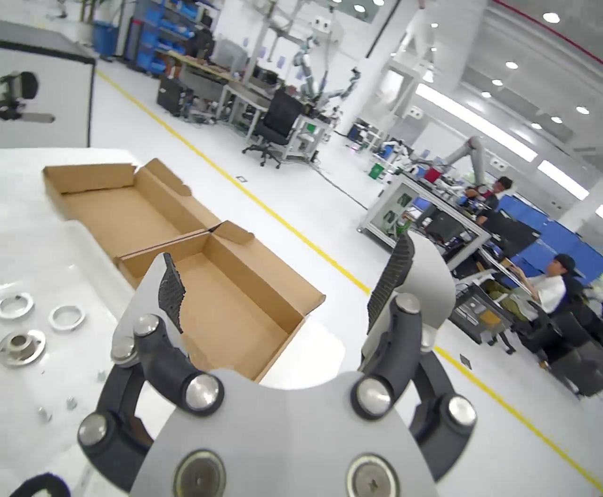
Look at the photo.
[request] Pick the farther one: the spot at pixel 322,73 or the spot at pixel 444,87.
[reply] the spot at pixel 444,87
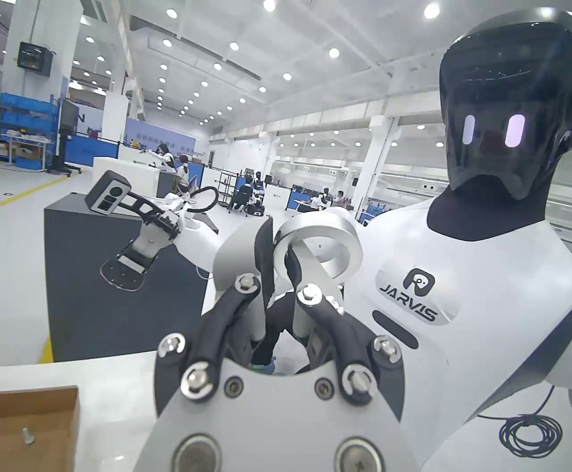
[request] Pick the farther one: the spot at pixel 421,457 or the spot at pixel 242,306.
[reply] the spot at pixel 421,457
